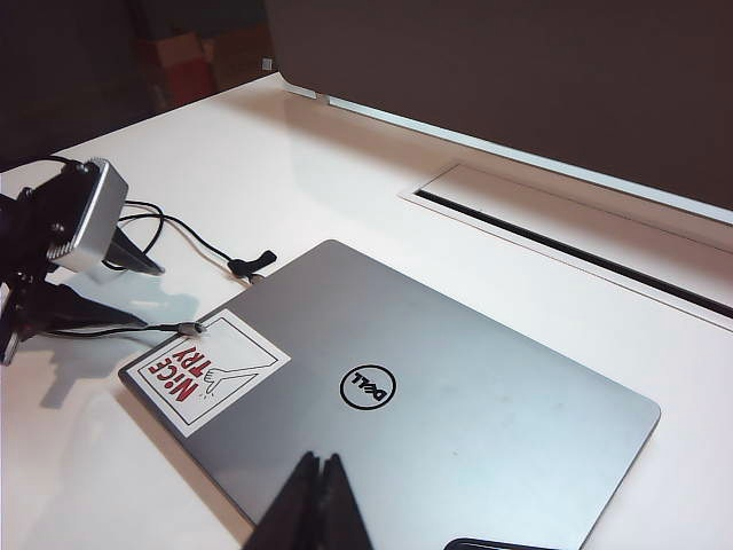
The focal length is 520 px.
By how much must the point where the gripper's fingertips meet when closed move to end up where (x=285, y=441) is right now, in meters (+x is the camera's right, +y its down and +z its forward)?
(-0.048, 0.073, 0.245)

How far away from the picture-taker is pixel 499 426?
33.8cm

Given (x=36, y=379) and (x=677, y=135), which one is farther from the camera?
(x=677, y=135)

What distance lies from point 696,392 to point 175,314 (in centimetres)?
42.7

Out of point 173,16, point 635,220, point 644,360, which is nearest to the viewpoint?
point 644,360

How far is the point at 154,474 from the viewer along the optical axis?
35.0cm

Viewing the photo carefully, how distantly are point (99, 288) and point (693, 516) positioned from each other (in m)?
0.52

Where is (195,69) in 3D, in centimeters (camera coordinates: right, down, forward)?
(-97.6, -111.9, 287.1)

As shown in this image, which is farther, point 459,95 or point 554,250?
point 459,95

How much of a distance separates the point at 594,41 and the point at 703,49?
97 millimetres

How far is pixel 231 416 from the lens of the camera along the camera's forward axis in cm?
36.0

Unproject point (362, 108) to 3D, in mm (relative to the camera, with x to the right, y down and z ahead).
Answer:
(-17, -261, 825)

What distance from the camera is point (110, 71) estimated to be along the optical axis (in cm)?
261.7

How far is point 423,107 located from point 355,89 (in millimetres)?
134

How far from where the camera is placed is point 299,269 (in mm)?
485

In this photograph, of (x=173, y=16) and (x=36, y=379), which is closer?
(x=36, y=379)

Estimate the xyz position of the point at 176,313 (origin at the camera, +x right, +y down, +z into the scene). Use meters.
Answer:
(-0.180, 0.037, 0.479)

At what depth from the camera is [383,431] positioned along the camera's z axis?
0.34 m

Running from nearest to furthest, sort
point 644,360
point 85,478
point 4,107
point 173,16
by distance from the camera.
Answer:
point 85,478
point 644,360
point 4,107
point 173,16

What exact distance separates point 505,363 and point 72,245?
0.29 m

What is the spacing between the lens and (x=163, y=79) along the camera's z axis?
9.120ft

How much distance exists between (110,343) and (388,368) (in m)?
0.25

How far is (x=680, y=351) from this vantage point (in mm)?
403

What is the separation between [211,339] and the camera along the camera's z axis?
420 mm

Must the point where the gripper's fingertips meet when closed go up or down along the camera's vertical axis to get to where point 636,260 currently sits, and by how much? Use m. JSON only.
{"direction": "up", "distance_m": 0.049}

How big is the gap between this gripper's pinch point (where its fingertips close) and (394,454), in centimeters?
24.5

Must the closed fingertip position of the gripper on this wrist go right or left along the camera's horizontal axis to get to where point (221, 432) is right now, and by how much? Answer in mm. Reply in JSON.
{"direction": "left", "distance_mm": 93}
